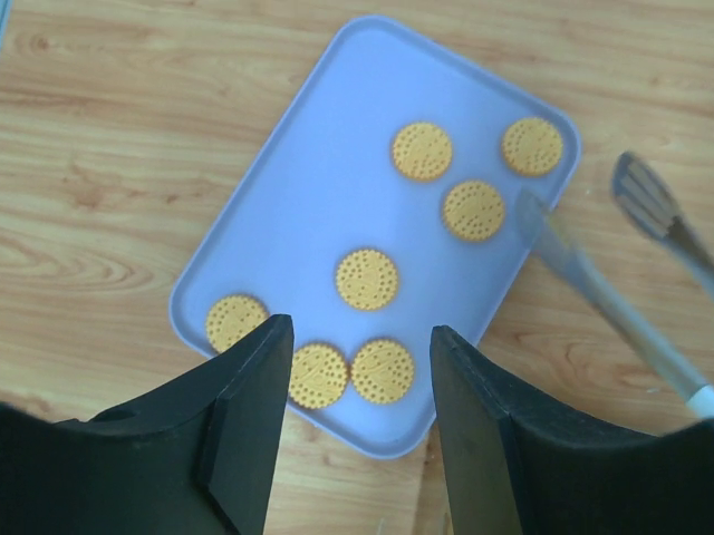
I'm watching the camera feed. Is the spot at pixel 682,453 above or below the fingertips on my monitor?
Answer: Below
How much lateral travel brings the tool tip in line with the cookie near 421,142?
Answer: 4.3 centimeters to the right
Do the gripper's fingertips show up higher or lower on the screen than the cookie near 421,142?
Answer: Lower
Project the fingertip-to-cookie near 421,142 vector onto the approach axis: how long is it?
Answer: Approx. 24.7 centimeters
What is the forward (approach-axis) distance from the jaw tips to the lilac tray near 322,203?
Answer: Approx. 20.8 centimeters
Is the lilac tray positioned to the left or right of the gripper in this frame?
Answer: Left
